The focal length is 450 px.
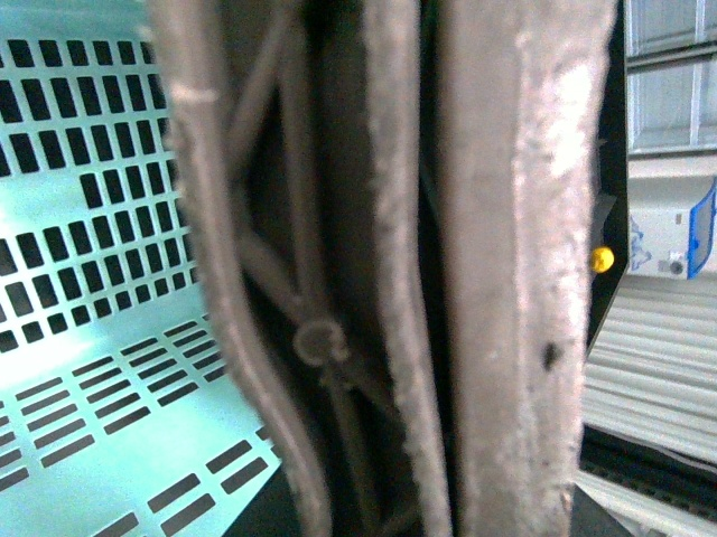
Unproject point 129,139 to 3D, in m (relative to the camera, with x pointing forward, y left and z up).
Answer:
(0.158, 0.081, 0.048)

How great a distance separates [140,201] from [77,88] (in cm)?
4.1

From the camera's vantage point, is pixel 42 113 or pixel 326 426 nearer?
pixel 326 426

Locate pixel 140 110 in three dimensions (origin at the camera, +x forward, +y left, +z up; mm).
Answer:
(157, 77, 58)

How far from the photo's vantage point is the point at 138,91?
15.5 cm

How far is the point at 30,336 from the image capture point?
0.502 ft

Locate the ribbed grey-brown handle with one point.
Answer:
(326,337)

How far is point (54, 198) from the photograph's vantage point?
14.7 cm

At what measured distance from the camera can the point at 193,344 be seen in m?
0.174

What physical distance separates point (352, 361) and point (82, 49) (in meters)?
0.143

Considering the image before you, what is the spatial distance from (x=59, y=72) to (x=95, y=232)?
5.2 cm

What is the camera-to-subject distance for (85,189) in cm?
15.3

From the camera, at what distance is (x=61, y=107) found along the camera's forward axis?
0.141 meters

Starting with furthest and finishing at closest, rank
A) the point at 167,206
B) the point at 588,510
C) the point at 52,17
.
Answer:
the point at 167,206 → the point at 52,17 → the point at 588,510

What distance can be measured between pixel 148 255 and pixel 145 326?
0.029 m

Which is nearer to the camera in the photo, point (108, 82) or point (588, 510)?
point (588, 510)

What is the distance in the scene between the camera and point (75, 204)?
15.2 centimetres

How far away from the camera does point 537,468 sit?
0.060 metres
